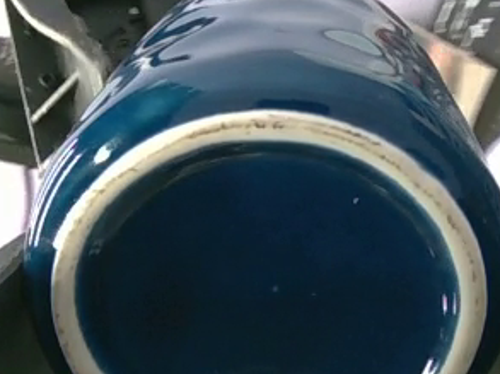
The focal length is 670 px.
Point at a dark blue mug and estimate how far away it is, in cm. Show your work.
Location: (270, 253)
Opposite edges: (46, 348), (472, 135)
Size in the image = √((472 - 46)² + (348 - 135)²) = 476 px
True size ≈ 7.7 cm
Depth = focal length × true size / size in the image = 670 × 7.7 / 476 = 10.8 cm
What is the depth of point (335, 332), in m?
0.106
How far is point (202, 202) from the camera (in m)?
0.099
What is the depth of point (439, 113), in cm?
10.6
